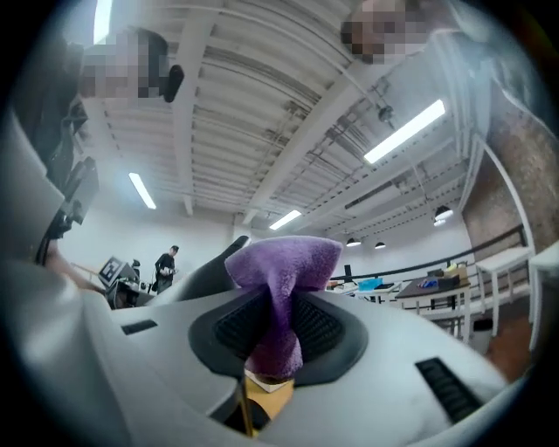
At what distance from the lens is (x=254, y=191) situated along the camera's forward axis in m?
2.98

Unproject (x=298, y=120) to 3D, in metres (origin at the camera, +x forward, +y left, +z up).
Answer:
(1.500, -0.232, 1.382)

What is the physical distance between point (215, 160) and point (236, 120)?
34.07 inches

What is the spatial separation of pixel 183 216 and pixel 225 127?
2.73m

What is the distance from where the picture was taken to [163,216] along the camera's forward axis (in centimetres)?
281.3

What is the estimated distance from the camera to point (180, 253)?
280.9 cm

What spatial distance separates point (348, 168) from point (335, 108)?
55.00 inches

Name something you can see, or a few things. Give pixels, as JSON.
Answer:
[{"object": "cloth", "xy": [280, 271]}, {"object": "shade", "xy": [204, 274]}]

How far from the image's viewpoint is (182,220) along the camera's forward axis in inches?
120.53

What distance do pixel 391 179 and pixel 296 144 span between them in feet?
7.28

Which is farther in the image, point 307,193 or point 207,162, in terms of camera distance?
point 307,193

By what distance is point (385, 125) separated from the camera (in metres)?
1.34

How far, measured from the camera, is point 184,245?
292.7 cm

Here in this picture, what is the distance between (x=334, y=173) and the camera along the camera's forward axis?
94.77 inches

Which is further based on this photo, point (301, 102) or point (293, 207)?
point (293, 207)

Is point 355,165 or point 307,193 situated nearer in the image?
point 355,165

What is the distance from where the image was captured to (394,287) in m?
1.34

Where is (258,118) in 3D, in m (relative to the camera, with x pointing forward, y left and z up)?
(1.470, 0.309, 1.391)
